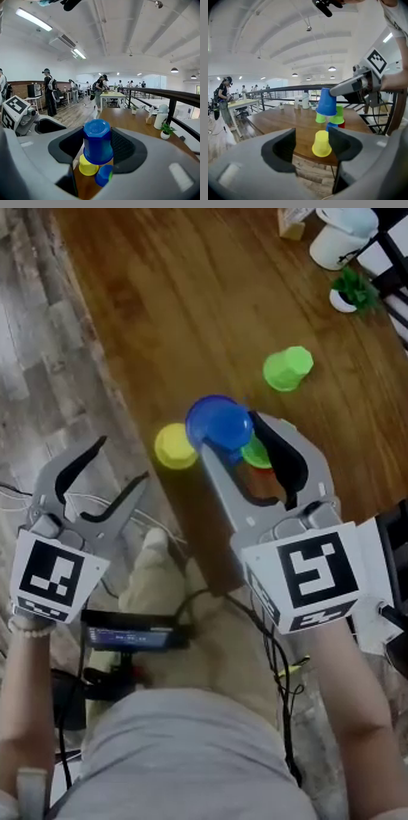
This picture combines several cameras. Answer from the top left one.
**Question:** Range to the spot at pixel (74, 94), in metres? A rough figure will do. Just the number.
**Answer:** 3.78

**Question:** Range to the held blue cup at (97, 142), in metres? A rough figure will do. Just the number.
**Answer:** 0.10

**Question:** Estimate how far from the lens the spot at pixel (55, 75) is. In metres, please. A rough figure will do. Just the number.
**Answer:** 2.93

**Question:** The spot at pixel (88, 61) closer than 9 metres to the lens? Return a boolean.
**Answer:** true

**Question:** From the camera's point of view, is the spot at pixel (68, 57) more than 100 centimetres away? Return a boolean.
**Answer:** true

